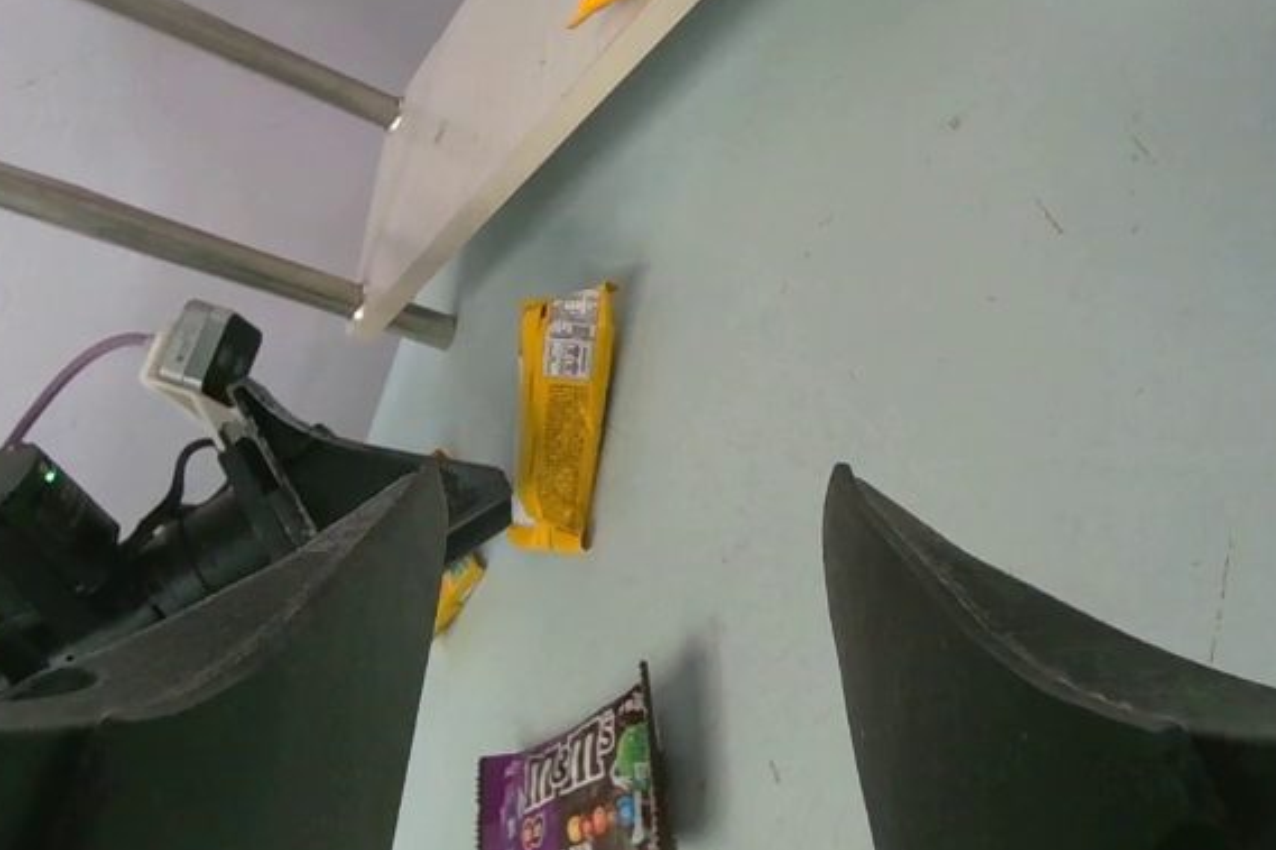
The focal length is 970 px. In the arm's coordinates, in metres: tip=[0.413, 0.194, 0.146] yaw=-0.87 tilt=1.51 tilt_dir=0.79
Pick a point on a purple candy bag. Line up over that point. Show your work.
Purple candy bag: at (575, 826)
Going straight down, the gripper lands at: (1134, 645)
Offset right in the picture ≈ -0.212 m
Offset up in the picture ≈ -0.013 m
Picture right, in the arm's axes = (cos(yaw), sin(yaw)) = (cos(-0.87), sin(-0.87)) = (0.645, -0.764)
Picture up, in the arm's axes = (-sin(yaw), cos(yaw)) = (0.764, 0.645)
Move = offset right × picture right + offset up × picture up = -0.212 × (0.645, -0.764) + (-0.013) × (0.764, 0.645) = (-0.147, 0.154) m
New position = tip + move = (0.413, 0.194) + (-0.147, 0.154) = (0.266, 0.348) m
Distance to move = √((-0.147)² + 0.154²) = 0.213 m
Lined up before moving (within 0.02 m)? 0.213 ≥ 0.02, so no
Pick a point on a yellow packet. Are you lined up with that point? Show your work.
Yellow packet: at (563, 321)
Going straight down, the gripper lands at: (1134, 645)
Offset right in the picture ≈ -0.205 m
Offset up in the picture ≈ 0.199 m
Picture right, in the arm's axes = (cos(yaw), sin(yaw)) = (cos(-0.87), sin(-0.87)) = (0.645, -0.764)
Picture up, in the arm's axes = (-sin(yaw), cos(yaw)) = (0.764, 0.645)
Move = offset right × picture right + offset up × picture up = -0.205 × (0.645, -0.764) + 0.199 × (0.764, 0.645) = (0.020, 0.285) m
New position = tip + move = (0.413, 0.194) + (0.020, 0.285) = (0.433, 0.479) m
Distance to move = √(0.020² + 0.285²) = 0.286 m
Lined up (within 0.02 m)? 0.286 ≥ 0.02, so no
